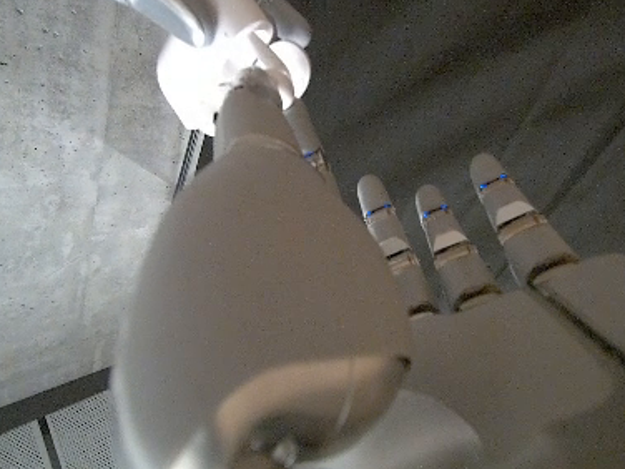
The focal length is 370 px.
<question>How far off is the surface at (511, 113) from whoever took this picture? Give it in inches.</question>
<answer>18 inches</answer>
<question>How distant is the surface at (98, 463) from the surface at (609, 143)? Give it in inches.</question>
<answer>57 inches</answer>
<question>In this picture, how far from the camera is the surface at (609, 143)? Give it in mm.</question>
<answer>380 millimeters</answer>
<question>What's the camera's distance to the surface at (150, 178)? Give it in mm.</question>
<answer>1052 millimeters</answer>
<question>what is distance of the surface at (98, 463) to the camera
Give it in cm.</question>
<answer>119 centimeters</answer>
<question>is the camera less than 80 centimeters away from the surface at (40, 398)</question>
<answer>no</answer>
